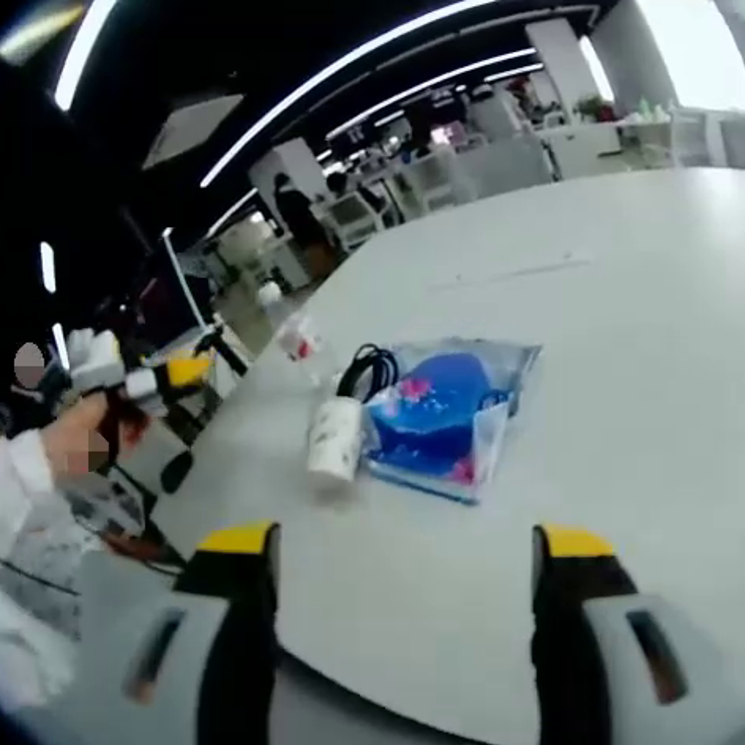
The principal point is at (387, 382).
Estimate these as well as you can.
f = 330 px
Question: Roughly where is the bottle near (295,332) relative to the camera, in centimetres? Use x forward, y left, z up for the axes and give x, y, z.
Answer: (43.8, 14.2, 7.1)

